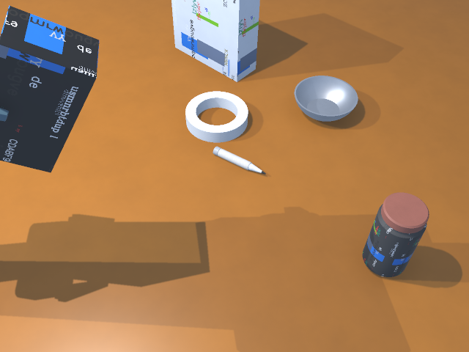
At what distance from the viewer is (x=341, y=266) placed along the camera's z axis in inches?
28.47

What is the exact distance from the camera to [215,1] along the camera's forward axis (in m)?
0.910

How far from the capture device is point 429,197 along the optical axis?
812 mm

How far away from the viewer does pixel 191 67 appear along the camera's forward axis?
103.3 centimetres

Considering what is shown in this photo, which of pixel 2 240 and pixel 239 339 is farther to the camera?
pixel 2 240

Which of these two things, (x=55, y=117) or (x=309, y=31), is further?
(x=309, y=31)

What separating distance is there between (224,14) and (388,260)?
0.525 meters

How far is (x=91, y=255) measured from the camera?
727mm

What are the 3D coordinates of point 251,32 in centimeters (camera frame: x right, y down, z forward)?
(3.3, -27.2, 95.1)

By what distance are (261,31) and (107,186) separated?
536 millimetres

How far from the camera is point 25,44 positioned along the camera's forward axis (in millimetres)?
473

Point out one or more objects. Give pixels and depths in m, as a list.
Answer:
- bowl [325,97]: 0.967 m
- marker [236,160]: 0.842 m

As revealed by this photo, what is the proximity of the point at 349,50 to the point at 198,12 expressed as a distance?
1.131ft

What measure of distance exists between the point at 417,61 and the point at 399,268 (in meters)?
0.548

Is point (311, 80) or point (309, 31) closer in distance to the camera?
point (311, 80)

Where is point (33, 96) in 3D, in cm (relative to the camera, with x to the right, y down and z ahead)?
(-20.4, -8.0, 50.6)

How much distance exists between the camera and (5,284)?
693mm

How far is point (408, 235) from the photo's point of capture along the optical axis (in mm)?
634
